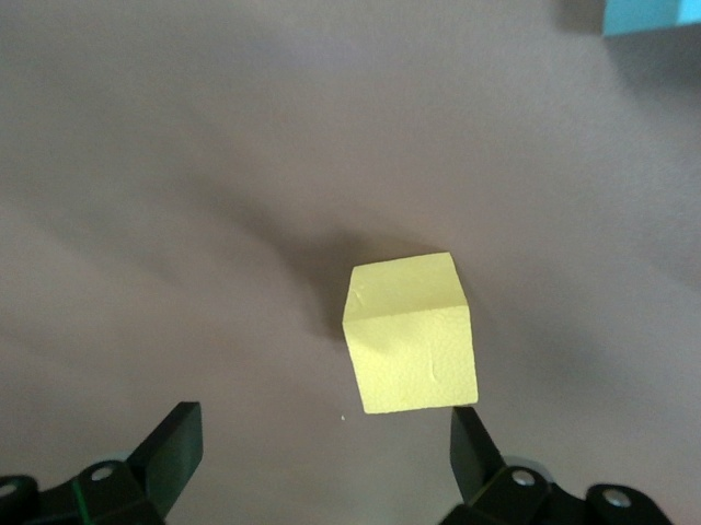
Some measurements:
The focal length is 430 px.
Prompt: Report the depth difference of the spot at column 49, row 41 with respect to the spot at column 604, row 492.
Response: 120 mm

Prompt: Is the cube at column 411, row 335 more remote from the camera than the spot at column 452, row 458?
Response: Yep

Prompt: distance the cube at column 411, row 335 and the spot at column 497, row 362
Response: 111 mm

Prompt: For this image, is the camera closer to the spot at column 479, row 454 or not, when compared with the spot at column 492, row 276?
Response: Yep

Prompt: Does the spot at column 497, row 362 fall at a range of less than 600 mm from the camera?
Response: Yep

Prompt: Range to the spot at column 72, row 483?
Response: 101 mm

Prompt: What's the spatial distance between the spot at column 479, row 454 and the spot at column 492, row 276?
Response: 152 mm

